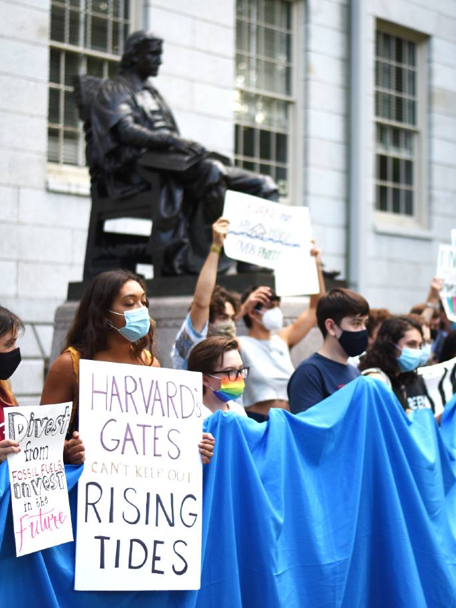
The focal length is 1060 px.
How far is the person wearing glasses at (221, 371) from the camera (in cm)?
476.2
